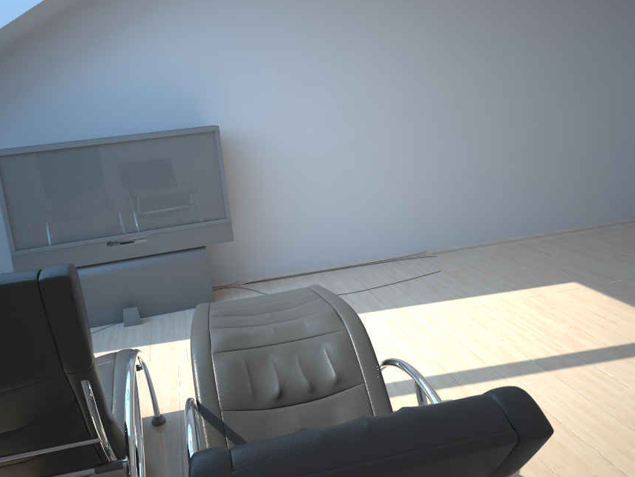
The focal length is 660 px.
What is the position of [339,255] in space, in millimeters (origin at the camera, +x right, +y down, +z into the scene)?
(205, 156, 6140)

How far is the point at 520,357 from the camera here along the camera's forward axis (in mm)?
3839

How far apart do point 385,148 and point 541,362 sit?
2838 mm

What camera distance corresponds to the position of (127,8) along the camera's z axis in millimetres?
5341

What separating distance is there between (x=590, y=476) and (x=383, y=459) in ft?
5.82

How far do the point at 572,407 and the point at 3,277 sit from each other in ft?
8.73

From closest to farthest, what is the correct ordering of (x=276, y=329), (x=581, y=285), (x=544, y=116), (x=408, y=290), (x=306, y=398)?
(x=306, y=398)
(x=276, y=329)
(x=581, y=285)
(x=408, y=290)
(x=544, y=116)

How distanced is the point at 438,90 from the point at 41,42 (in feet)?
11.2

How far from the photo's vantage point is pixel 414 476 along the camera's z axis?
4.37ft

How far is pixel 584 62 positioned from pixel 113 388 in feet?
17.9

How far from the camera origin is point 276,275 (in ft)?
19.8

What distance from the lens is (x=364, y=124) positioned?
5955 mm

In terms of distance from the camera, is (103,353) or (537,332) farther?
(103,353)

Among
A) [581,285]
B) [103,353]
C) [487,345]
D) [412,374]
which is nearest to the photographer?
[412,374]

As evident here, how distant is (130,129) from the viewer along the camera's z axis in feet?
18.1

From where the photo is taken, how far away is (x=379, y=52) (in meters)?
5.86

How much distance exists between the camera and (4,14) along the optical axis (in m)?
4.55

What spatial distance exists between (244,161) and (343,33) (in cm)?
142

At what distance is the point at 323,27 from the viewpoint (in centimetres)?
571

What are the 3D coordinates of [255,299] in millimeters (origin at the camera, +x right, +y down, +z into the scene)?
(-300, 296, 3189)

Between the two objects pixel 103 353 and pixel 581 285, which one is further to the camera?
pixel 581 285

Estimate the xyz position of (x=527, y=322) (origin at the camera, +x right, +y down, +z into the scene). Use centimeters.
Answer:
(140, 56, 436)

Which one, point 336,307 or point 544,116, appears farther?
point 544,116
